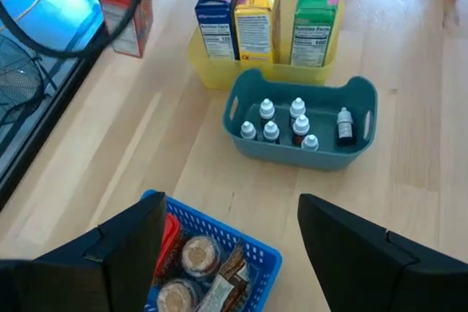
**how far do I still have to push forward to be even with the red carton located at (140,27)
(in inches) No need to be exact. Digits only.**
12

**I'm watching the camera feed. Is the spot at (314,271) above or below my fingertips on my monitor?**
below

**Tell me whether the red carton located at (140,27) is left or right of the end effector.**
left

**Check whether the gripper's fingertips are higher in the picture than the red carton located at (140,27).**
no

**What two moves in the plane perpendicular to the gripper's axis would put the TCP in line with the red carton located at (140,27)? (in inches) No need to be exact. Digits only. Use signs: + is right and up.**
[-4, 3]

